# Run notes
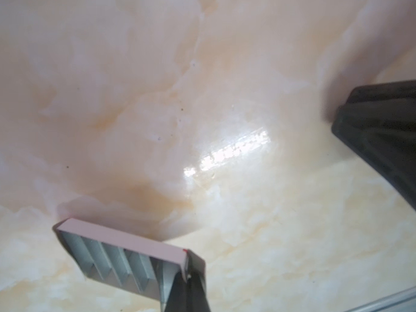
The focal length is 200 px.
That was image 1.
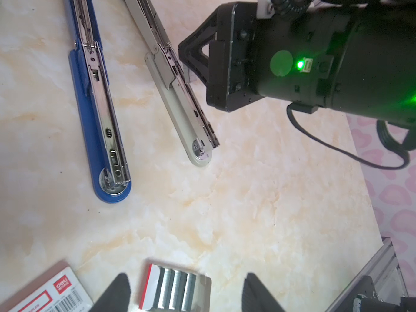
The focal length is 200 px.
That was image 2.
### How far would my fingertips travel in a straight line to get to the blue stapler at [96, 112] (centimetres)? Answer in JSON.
{"answer_cm": 16.5}

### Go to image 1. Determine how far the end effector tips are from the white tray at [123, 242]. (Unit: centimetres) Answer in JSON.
{"answer_cm": 3.4}

